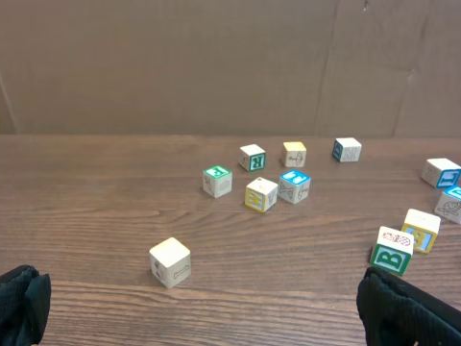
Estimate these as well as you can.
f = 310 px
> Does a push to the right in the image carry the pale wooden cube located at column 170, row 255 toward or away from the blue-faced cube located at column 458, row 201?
toward
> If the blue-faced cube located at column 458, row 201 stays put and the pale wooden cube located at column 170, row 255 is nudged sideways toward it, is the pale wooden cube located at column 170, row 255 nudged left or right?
right
